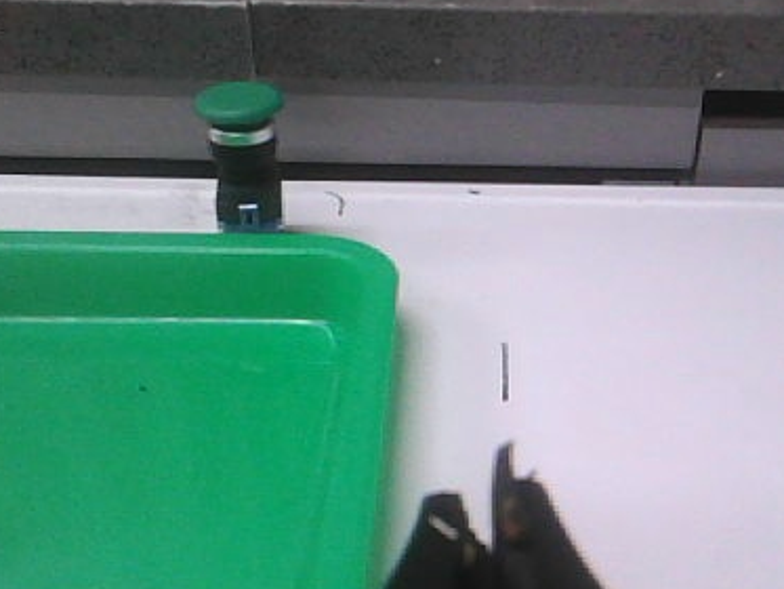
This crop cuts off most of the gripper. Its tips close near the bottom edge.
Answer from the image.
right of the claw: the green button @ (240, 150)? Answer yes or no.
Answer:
no
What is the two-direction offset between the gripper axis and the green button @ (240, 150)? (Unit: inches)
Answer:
left: 4.1 in; down: 1.2 in
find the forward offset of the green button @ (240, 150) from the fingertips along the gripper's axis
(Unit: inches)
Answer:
13.2 in
